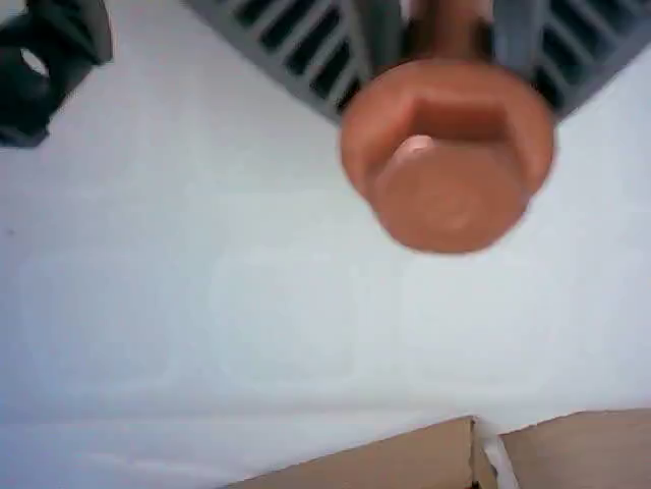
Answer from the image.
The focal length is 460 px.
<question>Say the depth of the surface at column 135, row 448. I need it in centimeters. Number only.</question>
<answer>27.7</answer>
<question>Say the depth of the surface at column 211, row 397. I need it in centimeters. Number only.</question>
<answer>28.4</answer>
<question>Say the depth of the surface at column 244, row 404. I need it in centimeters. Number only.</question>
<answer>28.4</answer>
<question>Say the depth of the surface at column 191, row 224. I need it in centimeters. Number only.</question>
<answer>29.2</answer>
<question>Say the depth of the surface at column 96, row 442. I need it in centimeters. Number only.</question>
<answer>28.0</answer>
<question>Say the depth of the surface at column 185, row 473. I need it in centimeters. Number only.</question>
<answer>27.2</answer>
